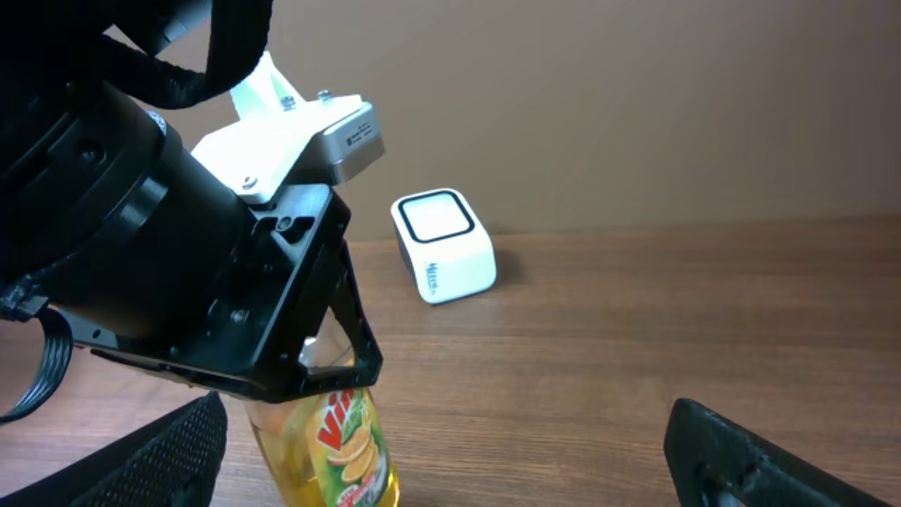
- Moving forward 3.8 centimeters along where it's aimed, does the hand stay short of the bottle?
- Yep.
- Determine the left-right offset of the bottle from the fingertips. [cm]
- For the bottle: 5.4 centimeters to the left.
